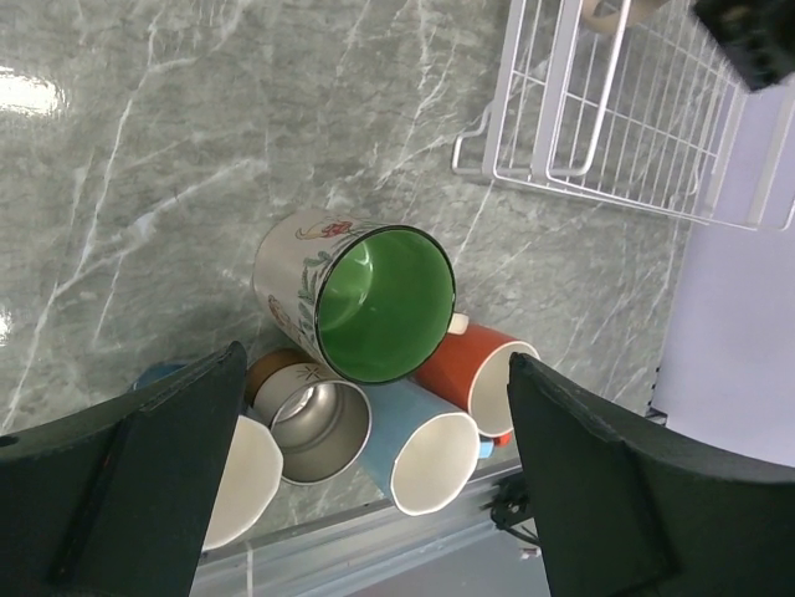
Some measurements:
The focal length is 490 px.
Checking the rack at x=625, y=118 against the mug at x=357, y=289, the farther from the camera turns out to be the rack.
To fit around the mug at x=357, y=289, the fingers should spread 14 centimetres.
